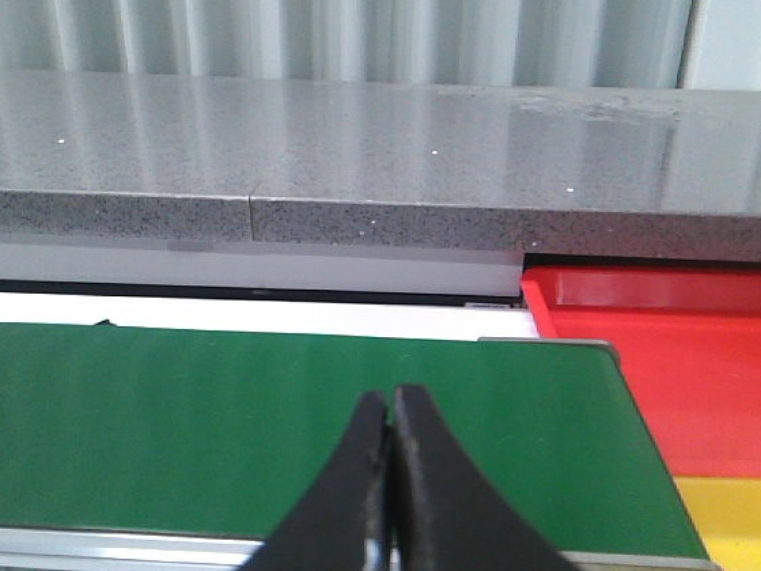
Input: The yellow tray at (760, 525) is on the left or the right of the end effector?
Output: right
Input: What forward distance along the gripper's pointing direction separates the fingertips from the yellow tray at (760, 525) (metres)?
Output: 0.173
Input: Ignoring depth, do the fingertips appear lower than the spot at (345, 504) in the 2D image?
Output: no
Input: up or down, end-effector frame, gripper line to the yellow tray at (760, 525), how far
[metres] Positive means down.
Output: 0.173
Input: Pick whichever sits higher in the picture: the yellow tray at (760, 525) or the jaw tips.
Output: the jaw tips
